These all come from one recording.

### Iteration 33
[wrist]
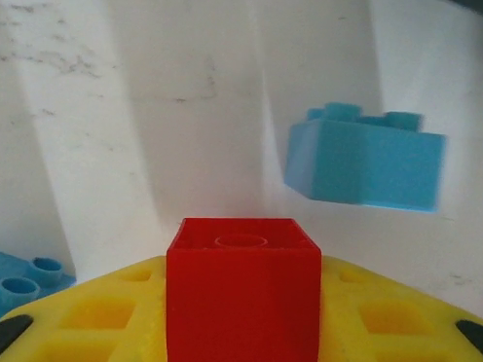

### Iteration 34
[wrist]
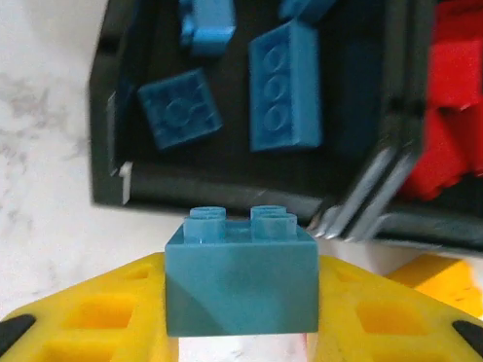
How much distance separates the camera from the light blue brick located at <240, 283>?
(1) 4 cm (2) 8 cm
(2)
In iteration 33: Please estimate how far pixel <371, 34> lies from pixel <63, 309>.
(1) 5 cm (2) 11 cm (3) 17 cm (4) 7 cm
(2)
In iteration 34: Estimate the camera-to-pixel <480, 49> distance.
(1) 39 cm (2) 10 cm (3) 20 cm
(3)
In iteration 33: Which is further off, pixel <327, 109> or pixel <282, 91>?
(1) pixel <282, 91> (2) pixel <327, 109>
(1)
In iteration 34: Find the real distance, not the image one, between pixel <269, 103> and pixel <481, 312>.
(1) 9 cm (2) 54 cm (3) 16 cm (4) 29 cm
(3)
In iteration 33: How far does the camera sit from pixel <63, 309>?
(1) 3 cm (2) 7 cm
(2)
